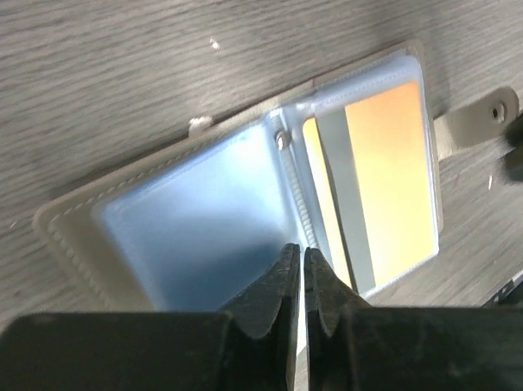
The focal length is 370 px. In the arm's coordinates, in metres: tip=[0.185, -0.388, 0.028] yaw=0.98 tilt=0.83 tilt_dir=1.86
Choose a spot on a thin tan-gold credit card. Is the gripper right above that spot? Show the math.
Thin tan-gold credit card: pixel (366, 138)
Where the gripper would land: (286, 246)
Gap right in the picture ≈ 0.024 m
Gap up in the picture ≈ 0.045 m
Picture right, in the arm's axes = (cos(yaw), sin(yaw)) = (cos(0.98), sin(0.98)) = (0.557, 0.830)
Picture up, in the arm's axes = (-sin(yaw), cos(yaw)) = (-0.830, 0.557)
Move = gap right × picture right + gap up × picture up = 0.024 × (0.557, 0.830) + 0.045 × (-0.830, 0.557) = (-0.024, 0.045) m
New position = tip + move = (0.185, -0.388) + (-0.024, 0.045) = (0.161, -0.343) m
Distance to move = √((-0.024)² + 0.045²) = 0.051 m
Lined up (within 0.02 m)? 0.051 ≥ 0.02, so no
